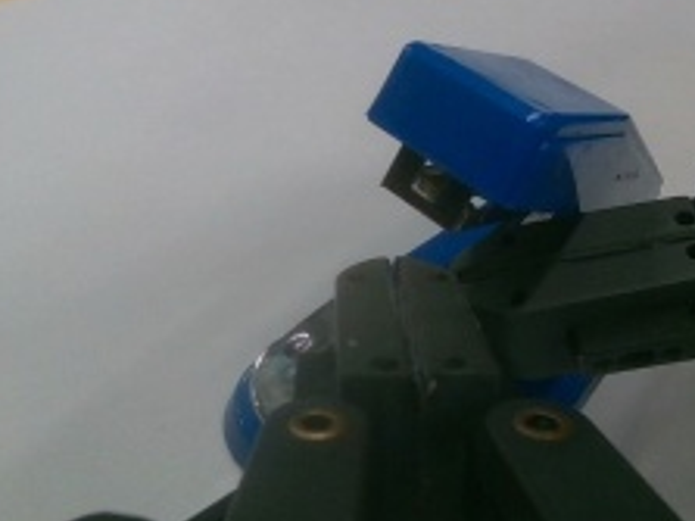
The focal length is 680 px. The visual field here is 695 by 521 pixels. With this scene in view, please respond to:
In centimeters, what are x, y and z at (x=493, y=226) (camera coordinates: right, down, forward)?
(2.6, -0.6, 12.3)

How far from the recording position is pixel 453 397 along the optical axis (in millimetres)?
65

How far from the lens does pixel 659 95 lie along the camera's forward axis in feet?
0.881

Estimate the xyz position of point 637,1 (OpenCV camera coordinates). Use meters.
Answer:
(0.135, -0.121, 0.322)

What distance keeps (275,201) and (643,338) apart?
0.116 meters

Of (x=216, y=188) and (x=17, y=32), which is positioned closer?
(x=216, y=188)

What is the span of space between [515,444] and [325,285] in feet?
0.404

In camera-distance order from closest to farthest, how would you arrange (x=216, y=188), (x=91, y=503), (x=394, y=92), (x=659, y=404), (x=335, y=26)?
(x=394, y=92), (x=91, y=503), (x=659, y=404), (x=216, y=188), (x=335, y=26)

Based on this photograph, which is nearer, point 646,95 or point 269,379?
point 269,379

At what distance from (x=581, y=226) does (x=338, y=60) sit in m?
0.159

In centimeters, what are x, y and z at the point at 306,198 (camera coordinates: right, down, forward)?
(-1.2, -1.8, 19.9)

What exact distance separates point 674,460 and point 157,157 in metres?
0.160

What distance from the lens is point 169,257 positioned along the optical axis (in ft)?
0.576

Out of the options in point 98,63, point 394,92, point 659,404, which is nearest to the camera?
point 394,92

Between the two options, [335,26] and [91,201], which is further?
[335,26]

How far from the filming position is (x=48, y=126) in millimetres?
202

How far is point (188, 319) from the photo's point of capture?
0.164 metres

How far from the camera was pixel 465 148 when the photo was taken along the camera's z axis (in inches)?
3.83

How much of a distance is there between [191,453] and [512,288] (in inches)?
3.02

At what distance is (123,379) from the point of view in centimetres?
15.0

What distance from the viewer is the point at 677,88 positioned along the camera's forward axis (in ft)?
0.896

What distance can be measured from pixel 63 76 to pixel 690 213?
193 mm

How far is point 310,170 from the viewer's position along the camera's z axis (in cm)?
20.8
